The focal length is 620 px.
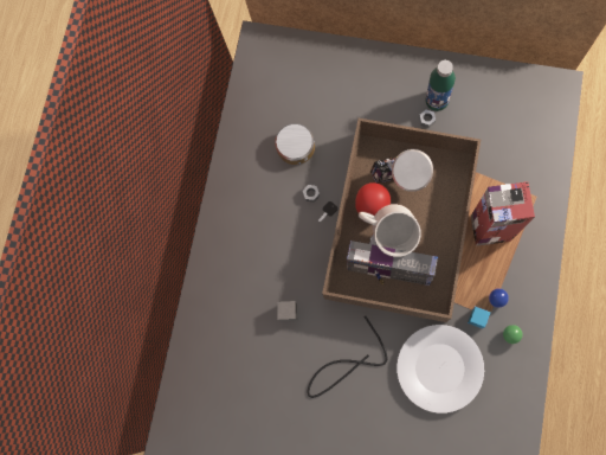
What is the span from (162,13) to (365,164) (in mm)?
497

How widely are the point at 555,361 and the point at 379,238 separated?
2.998ft

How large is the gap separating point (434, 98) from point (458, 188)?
19.9 centimetres

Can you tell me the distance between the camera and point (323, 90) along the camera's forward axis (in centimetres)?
142.2

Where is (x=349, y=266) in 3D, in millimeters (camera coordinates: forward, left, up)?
(1269, -97, -79)

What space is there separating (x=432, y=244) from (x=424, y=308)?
139 mm

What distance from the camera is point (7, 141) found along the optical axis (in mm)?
2190

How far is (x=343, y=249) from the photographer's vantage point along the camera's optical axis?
4.338 ft

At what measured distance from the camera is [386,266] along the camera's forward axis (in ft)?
3.977

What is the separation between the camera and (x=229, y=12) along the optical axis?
2236 mm

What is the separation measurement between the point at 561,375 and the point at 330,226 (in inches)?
38.59

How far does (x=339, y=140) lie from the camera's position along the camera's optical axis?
138.9 cm

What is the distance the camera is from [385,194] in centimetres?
127.2

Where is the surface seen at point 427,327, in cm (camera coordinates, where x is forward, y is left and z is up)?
(124.9, -25.7, -20.5)

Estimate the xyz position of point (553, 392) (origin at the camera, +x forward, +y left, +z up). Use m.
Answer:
(1.805, -0.761, -0.501)

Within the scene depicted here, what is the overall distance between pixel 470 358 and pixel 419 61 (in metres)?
0.674

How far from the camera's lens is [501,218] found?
110.8cm

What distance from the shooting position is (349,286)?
1301mm
